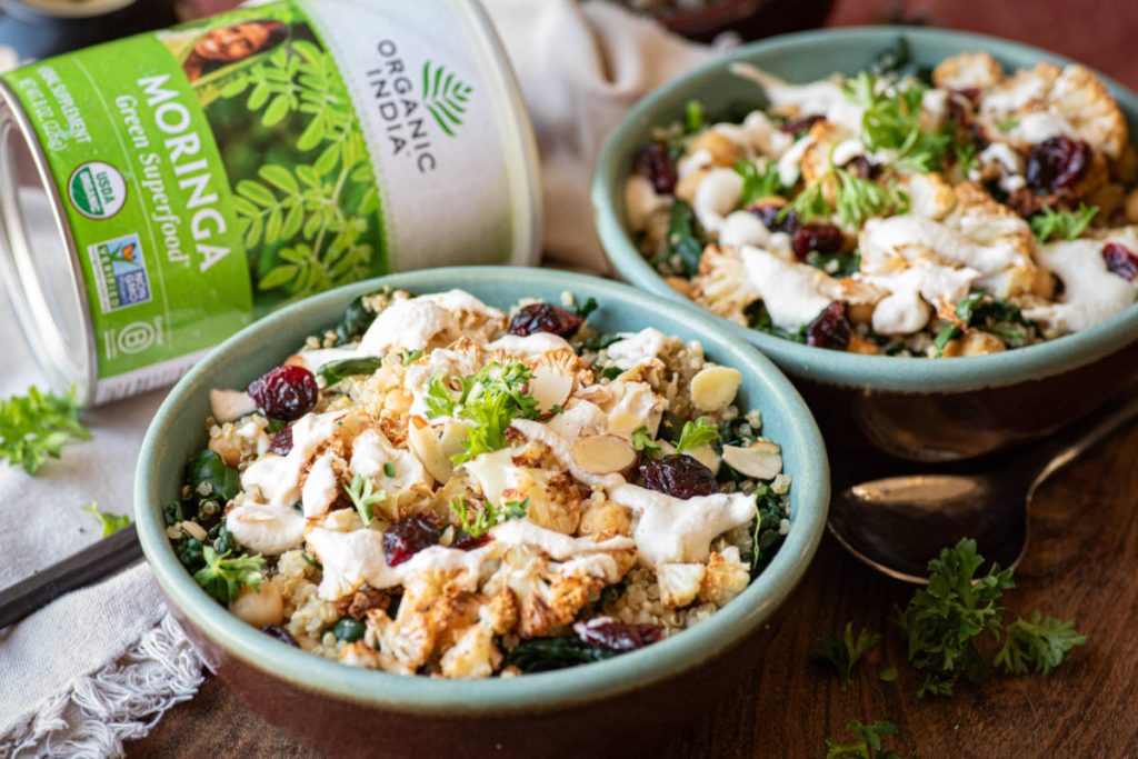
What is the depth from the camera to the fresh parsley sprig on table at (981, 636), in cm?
48.5
